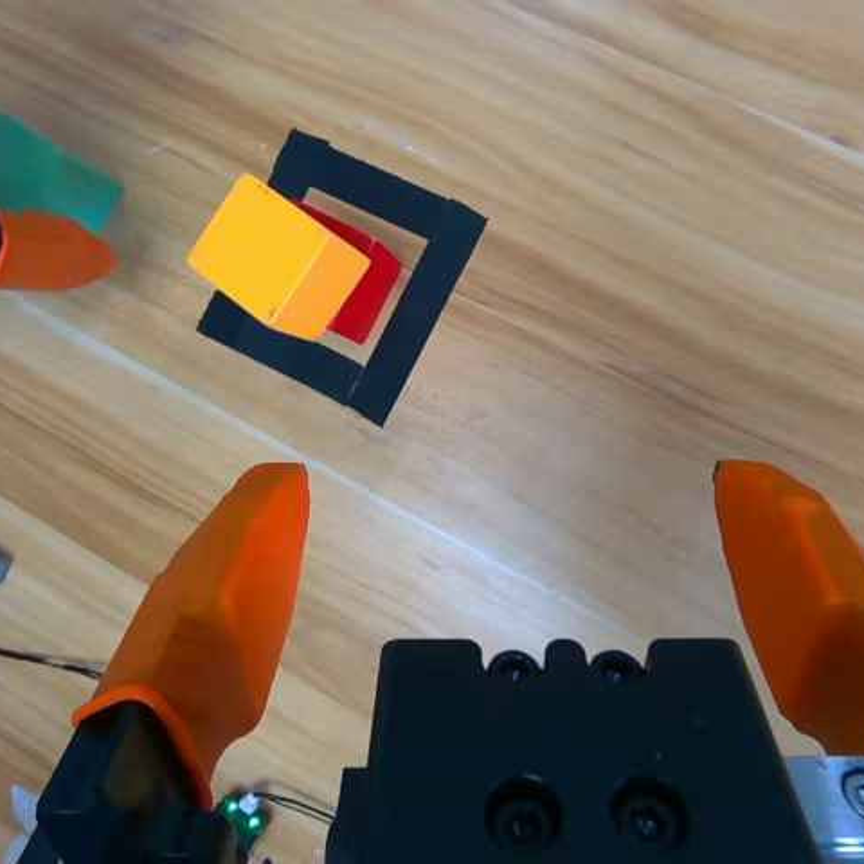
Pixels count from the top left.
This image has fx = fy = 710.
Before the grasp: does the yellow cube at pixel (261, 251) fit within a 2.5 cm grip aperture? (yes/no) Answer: no
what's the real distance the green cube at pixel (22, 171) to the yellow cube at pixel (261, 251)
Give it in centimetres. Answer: 14.6
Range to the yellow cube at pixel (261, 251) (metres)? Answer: 0.237
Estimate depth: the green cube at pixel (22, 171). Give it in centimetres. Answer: 29.8
